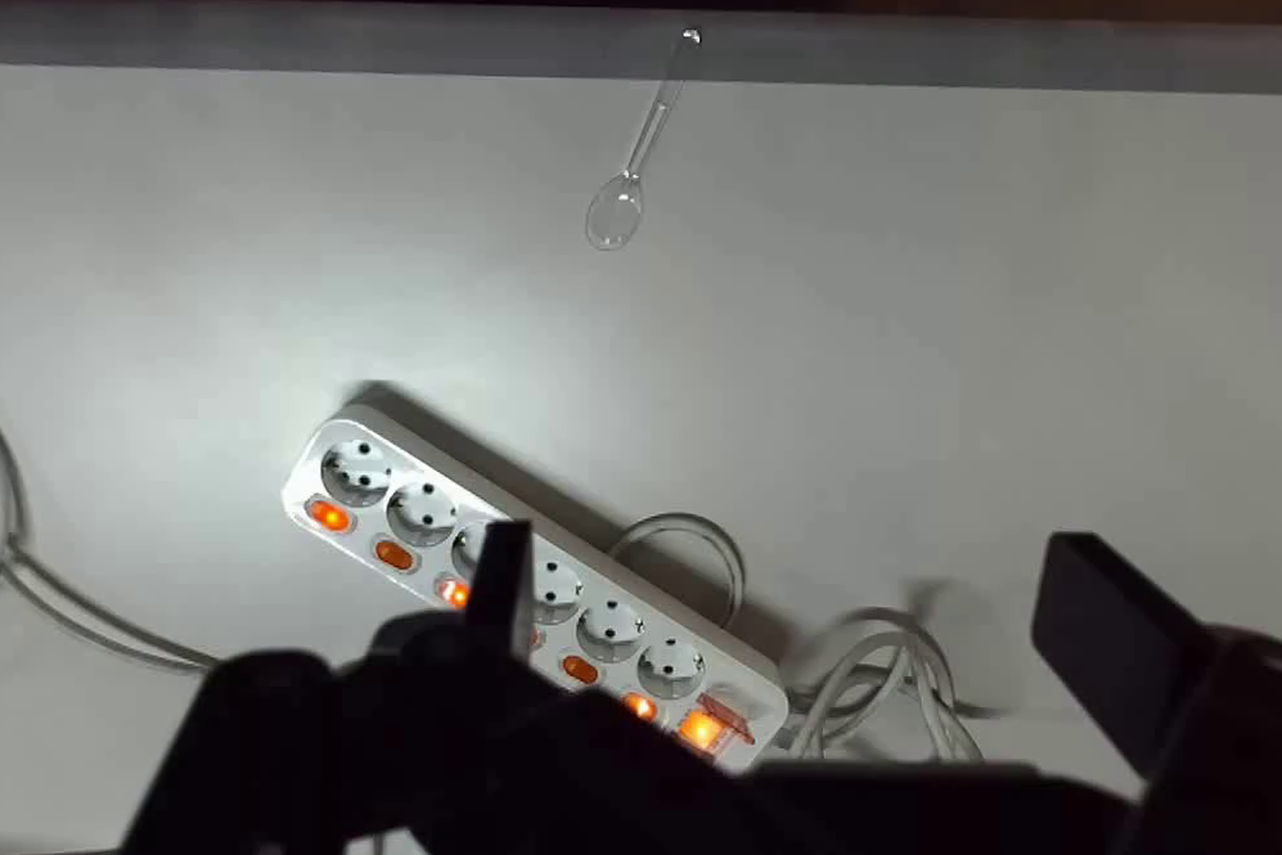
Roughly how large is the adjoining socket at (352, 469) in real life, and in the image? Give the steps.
True size ≈ 3.9 cm
Endpoints: (334, 447), (378, 500)
Apparent size = √((378 − 334)² + (500 − 447)²) = 69 px
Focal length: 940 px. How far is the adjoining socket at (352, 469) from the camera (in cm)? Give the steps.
Depth = focal length × true size ÷ apparent size = 940 × 3.9 ÷ 69 = 53.1 cm
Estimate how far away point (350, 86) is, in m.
0.489
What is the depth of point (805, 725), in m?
0.570
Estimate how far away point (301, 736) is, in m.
0.098
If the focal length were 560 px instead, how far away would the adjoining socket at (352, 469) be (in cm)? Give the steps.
Depth = focal length × true size ÷ apparent size = 560 × 3.9 ÷ 69 = 31.7 cm
